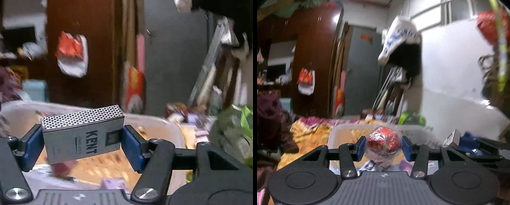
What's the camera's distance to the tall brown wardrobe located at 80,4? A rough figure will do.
2.2 meters.
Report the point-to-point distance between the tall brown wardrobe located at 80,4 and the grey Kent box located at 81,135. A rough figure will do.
2.4 meters.
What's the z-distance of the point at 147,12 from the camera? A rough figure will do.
2.4 meters.
